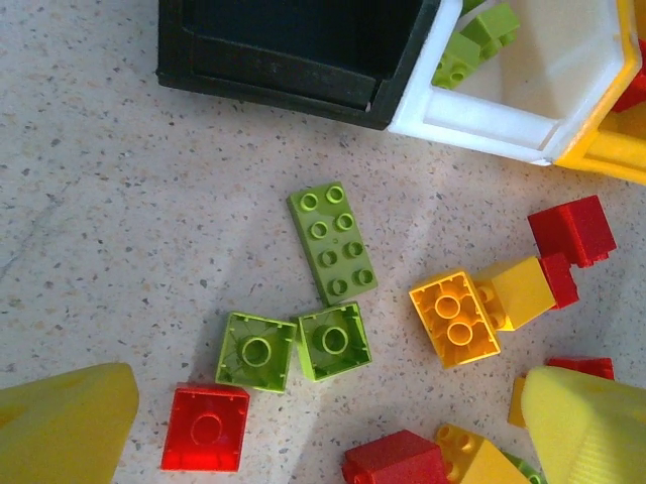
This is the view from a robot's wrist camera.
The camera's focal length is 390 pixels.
the black bin at (293, 59) distance from fingertips: 15.6 centimeters.
